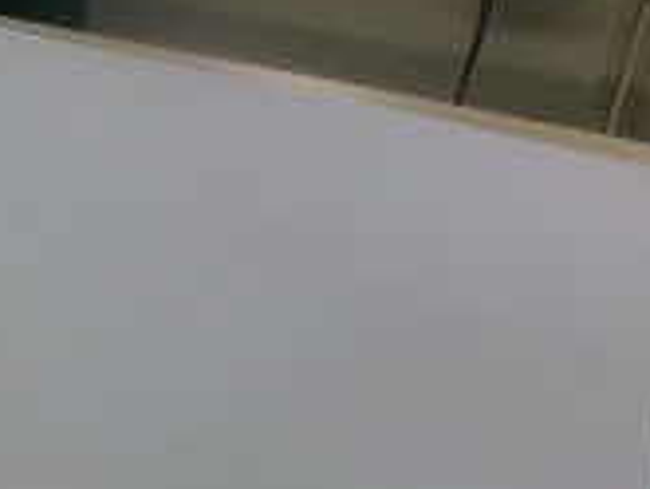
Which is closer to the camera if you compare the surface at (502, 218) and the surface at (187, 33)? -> The surface at (502, 218)
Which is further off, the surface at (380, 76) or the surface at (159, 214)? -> The surface at (380, 76)
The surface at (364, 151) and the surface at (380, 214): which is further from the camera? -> The surface at (364, 151)
